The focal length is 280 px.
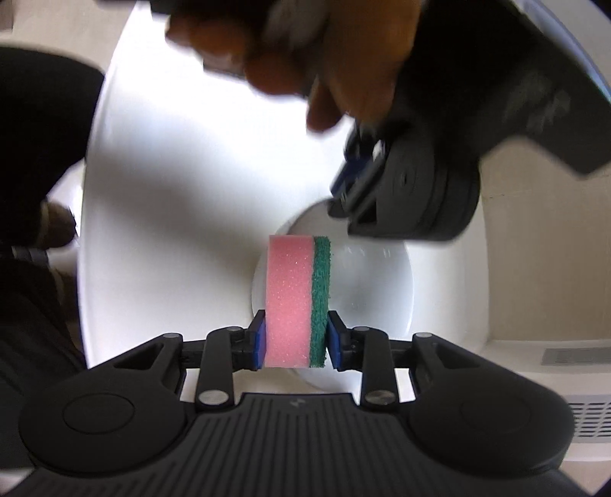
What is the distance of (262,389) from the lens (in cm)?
17.8

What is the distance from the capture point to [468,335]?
1.226 feet

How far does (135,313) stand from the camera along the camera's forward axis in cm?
14.1

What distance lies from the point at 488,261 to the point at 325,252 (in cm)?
46.4

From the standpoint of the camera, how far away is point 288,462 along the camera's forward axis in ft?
0.129

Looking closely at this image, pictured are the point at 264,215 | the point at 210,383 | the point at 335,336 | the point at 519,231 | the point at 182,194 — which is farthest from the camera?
the point at 519,231

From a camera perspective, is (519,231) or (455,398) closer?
(455,398)

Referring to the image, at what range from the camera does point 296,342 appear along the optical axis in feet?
0.398

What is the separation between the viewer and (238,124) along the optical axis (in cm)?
19.0

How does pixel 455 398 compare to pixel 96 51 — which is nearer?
pixel 455 398

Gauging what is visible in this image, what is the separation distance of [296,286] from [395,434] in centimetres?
8.6

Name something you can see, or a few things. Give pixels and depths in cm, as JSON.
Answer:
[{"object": "pink-and-green sponge", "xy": [298, 302], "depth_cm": 12.4}]

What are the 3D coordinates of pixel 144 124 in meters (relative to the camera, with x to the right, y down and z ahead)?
(-0.096, -0.079, 0.151)

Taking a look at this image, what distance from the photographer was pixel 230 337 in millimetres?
93

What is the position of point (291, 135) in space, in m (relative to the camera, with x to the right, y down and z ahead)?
(-0.003, -0.089, 0.215)

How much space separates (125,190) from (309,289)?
119 mm

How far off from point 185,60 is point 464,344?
1.596ft

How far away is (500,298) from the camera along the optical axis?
41.9 centimetres
